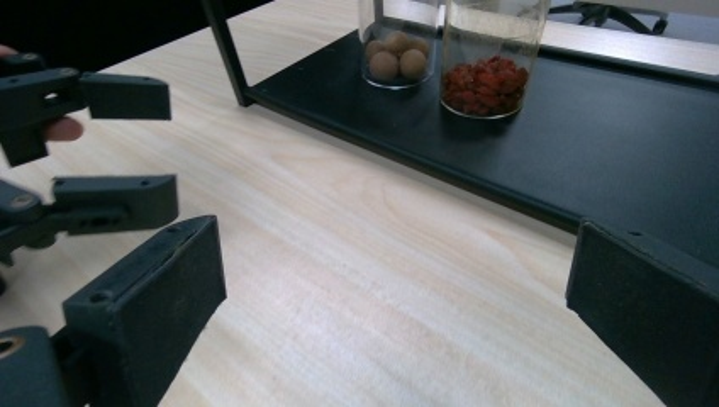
Hey, which is nearer the camera, point column 77, row 136 or point column 691, row 284? Point column 691, row 284, I think.
What depth does the camera see point column 292, row 206 at? I'd estimate 23.1 cm.
What's the spatial distance between point column 680, row 24 and point column 691, row 284? Looks like 263.2 cm.
For point column 521, row 78 and point column 616, row 24, which is farther from the camera? point column 616, row 24
Taking point column 397, row 78 as the closer one, how much farther is point column 680, row 24? About 160.5 cm.
